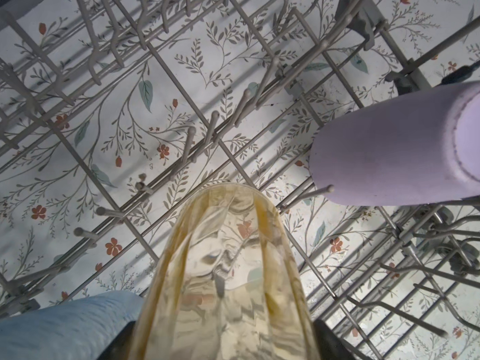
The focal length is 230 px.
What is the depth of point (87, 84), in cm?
23.7
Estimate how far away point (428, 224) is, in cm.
24.5
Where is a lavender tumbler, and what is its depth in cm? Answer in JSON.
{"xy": [437, 144], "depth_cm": 11.4}
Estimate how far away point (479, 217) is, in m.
0.210
